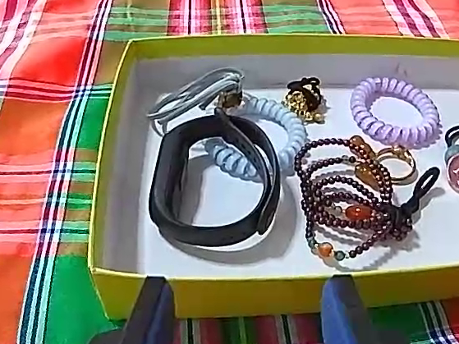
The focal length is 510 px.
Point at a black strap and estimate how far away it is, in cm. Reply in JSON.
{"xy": [236, 130], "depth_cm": 22.5}
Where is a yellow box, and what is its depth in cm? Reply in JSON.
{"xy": [232, 293], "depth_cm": 17.1}
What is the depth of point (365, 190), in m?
0.219
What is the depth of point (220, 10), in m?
0.347
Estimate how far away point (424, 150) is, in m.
0.255
